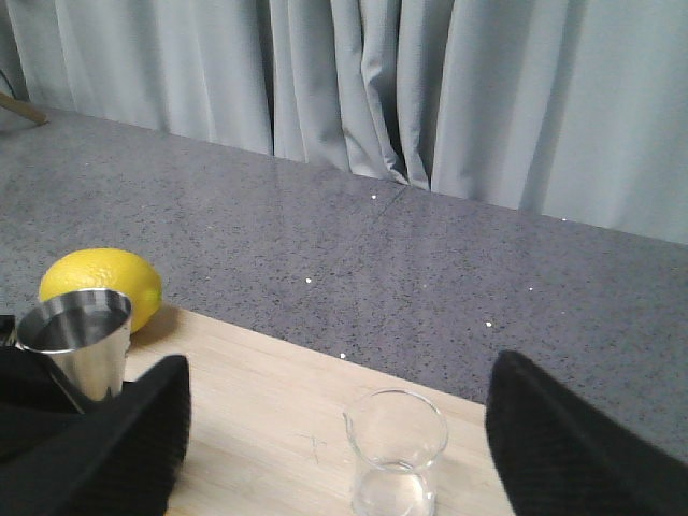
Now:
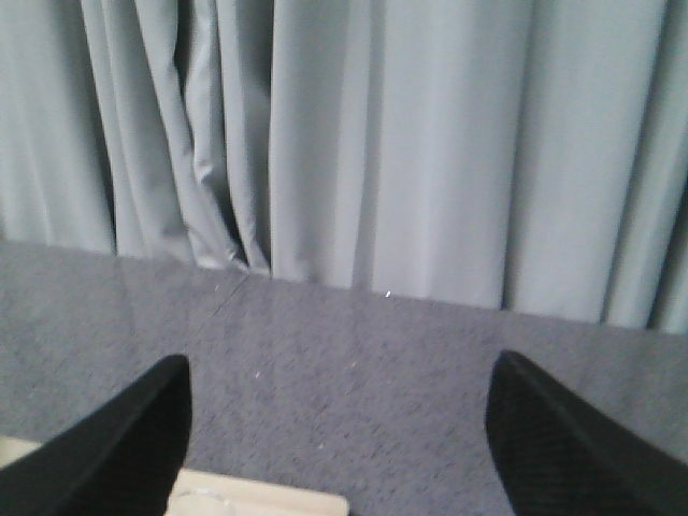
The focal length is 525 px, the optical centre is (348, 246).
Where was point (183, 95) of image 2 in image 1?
out of view
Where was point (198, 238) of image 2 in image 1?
[356, 144]
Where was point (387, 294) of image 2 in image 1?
[563, 219]
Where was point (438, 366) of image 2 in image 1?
[632, 302]
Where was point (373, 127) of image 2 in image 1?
[577, 21]
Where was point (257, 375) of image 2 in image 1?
[425, 286]
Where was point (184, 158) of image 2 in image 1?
[352, 56]
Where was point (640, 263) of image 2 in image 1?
out of view
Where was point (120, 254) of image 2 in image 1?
[278, 155]
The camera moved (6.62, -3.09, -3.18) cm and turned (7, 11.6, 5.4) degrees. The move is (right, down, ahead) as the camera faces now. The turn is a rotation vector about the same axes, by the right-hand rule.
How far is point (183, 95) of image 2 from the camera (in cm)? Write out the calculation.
Same point in image 1: out of view, so can't triangulate
Depth: about 60.1 cm
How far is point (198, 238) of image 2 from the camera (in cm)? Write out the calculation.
Same point in image 1: (356, 144)
Lens distortion: small
With the camera's turn undone = (356, 144) rotated by (-7, -11.6, -5.4) degrees = (243, 213)
Shift in x = 243 - 198 = 45 px
Pixels from centre = 243 - 348 = -105 px
Depth = (focal length * move right - pixels from centre * move ahead) / shift = (525 * 6.62 - (-105) * (-3.18)) / 45 = (3475.5 - 333.9) / 45 = 3141.6 / 45 = 69.8 cm
